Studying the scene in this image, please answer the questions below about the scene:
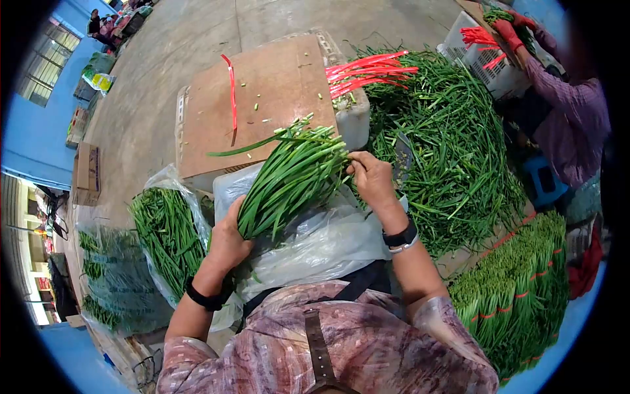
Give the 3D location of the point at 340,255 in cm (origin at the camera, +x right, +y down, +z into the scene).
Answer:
(5.5, 12.6, 34.9)

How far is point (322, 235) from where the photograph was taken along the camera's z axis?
372mm

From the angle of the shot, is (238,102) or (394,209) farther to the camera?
(238,102)

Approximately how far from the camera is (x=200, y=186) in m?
0.54

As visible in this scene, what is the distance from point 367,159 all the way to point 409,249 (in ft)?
0.55

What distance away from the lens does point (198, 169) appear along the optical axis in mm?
476

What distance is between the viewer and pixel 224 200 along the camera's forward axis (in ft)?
1.28

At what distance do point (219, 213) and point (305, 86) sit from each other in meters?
0.37

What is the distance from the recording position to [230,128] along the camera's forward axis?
0.48m

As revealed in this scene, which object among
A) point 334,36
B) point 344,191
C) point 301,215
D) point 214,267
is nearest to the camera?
point 214,267

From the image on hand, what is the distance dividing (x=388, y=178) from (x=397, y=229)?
8.8cm

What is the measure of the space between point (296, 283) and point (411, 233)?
0.23 m

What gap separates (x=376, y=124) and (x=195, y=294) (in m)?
0.69

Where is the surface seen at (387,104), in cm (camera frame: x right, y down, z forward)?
(28.5, -30.0, 66.3)

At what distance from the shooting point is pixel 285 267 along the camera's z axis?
35.0cm

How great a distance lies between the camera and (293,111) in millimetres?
464

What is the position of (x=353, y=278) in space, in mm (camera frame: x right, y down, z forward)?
(81, 173, 340)

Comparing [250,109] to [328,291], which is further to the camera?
[250,109]

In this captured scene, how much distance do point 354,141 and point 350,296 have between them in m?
0.44

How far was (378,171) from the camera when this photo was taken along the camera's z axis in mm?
306

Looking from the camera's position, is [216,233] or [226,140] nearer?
[216,233]

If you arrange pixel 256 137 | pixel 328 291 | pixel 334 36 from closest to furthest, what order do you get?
pixel 328 291 < pixel 256 137 < pixel 334 36

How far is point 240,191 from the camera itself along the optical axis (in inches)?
15.34
